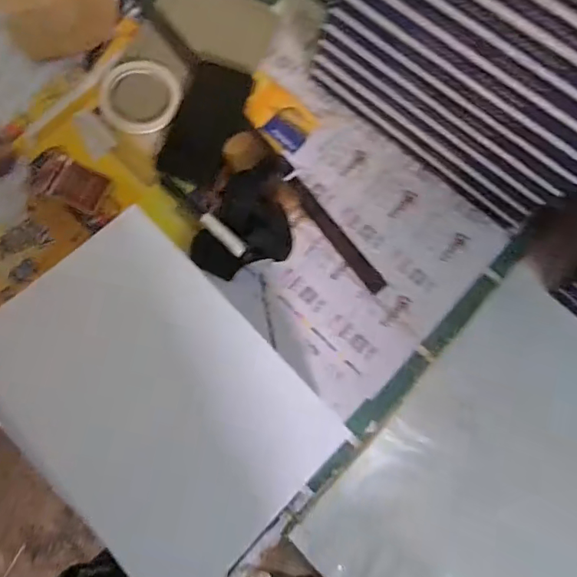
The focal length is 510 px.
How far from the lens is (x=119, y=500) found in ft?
1.479

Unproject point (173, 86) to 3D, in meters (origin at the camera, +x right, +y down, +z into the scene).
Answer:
(-0.145, -0.254, 0.603)

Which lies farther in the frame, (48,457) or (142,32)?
(142,32)

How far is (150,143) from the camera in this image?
0.591 m

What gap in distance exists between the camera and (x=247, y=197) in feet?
1.807

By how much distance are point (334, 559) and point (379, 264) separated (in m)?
0.319

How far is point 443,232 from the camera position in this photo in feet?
2.012

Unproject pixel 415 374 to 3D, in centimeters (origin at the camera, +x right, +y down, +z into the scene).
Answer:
(13.1, 9.0, 58.1)

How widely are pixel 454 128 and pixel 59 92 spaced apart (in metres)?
0.467

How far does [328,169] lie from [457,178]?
0.145m

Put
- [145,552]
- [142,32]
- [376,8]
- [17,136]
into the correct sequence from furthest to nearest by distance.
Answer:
[142,32]
[17,136]
[376,8]
[145,552]

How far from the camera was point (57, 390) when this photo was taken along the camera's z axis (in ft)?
1.489

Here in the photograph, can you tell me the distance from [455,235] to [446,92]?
0.542 feet

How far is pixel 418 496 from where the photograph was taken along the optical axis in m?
0.612

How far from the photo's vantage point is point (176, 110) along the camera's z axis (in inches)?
23.66

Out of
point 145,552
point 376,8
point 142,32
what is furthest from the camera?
point 142,32

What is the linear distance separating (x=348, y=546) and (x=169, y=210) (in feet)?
1.359

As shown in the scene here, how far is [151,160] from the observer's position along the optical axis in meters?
0.588

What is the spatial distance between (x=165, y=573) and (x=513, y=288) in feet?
1.859

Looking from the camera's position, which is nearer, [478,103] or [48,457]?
[48,457]

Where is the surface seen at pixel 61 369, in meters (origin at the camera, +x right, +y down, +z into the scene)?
(-0.214, 0.075, 0.457)

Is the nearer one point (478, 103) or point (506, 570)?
point (478, 103)

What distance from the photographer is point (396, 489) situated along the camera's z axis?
0.602 m
